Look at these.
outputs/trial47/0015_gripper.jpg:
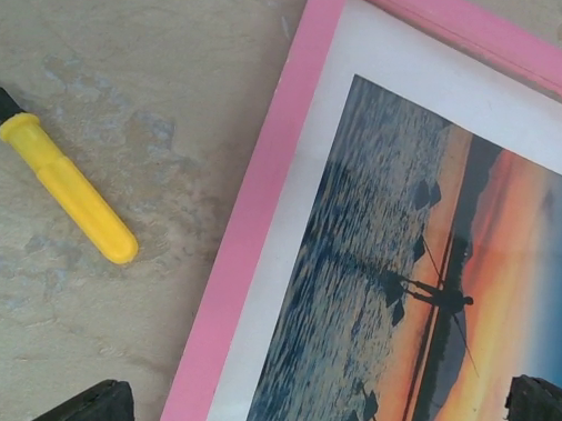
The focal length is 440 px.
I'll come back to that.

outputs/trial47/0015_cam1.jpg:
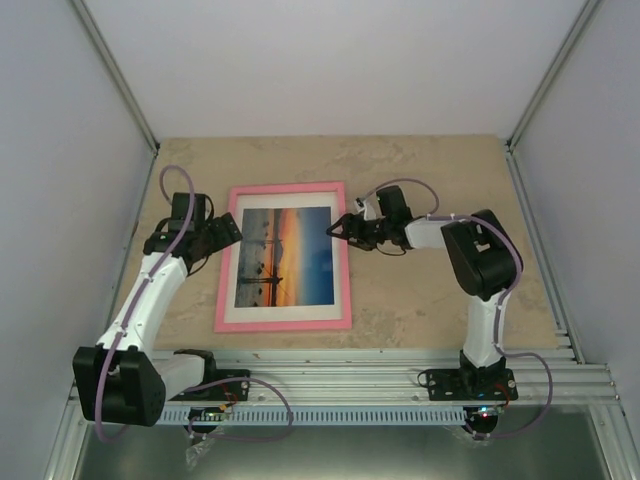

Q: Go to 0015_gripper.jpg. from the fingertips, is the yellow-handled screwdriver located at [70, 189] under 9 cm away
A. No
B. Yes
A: A
